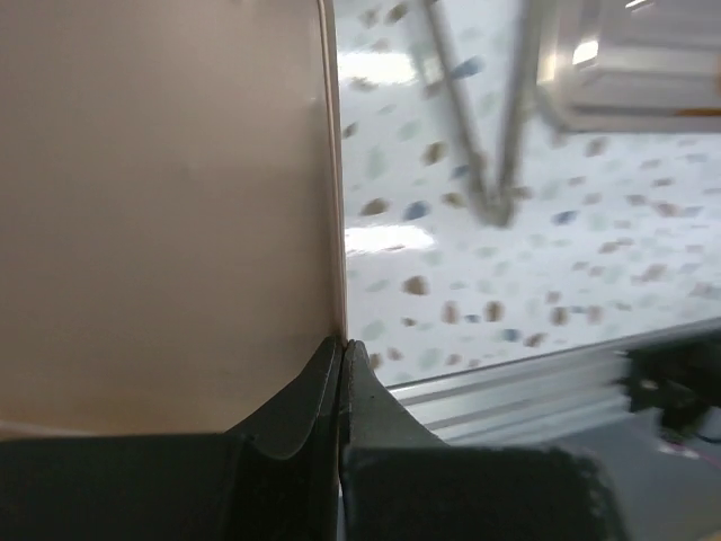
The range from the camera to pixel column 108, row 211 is 146 mm.
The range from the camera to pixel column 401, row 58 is 284 mm.
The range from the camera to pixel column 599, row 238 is 380 mm.
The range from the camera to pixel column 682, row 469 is 512 mm.
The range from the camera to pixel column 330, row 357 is 120 mm.
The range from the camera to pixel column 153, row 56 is 144 mm.
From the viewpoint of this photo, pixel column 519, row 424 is 399 mm away.
